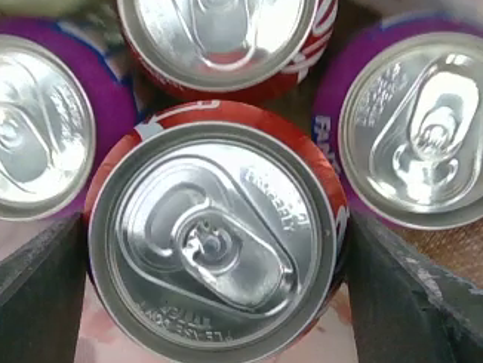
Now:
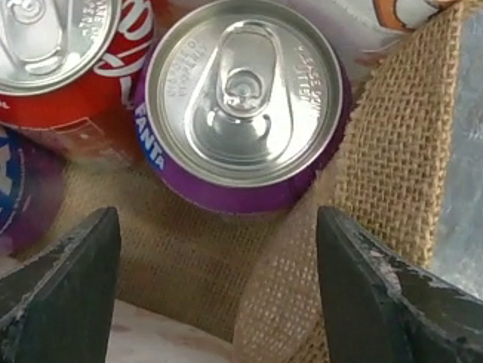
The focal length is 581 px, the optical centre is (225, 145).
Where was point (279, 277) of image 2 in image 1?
hidden
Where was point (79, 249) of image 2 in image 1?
on the gripper
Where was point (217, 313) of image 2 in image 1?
hidden
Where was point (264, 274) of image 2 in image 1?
hidden
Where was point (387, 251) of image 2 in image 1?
on the gripper
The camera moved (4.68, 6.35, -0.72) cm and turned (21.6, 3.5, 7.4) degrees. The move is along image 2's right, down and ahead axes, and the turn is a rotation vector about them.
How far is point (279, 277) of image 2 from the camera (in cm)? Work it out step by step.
Same point in image 1: hidden, so can't triangulate
Depth ≈ 16.3 cm
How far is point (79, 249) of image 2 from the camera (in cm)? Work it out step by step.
Same point in image 1: it moves with the camera, so can't triangulate
Depth ≈ 11.3 cm
